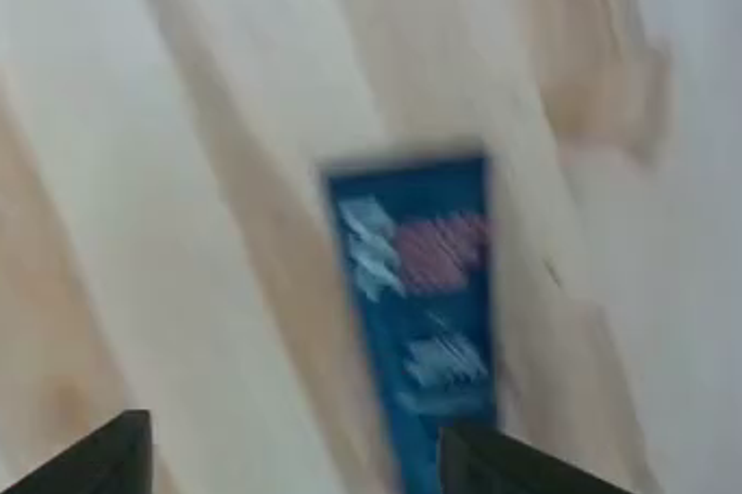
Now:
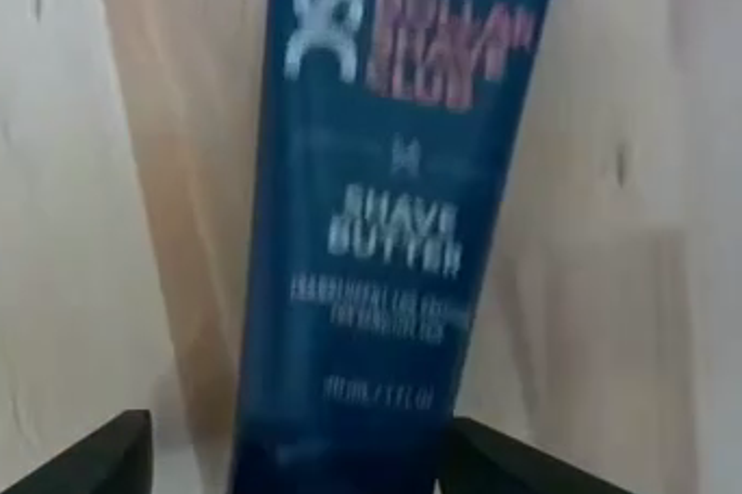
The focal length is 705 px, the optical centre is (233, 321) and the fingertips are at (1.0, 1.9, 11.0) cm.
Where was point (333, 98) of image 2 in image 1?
[397, 305]
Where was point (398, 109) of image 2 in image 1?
[430, 299]
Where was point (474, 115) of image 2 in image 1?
[468, 287]
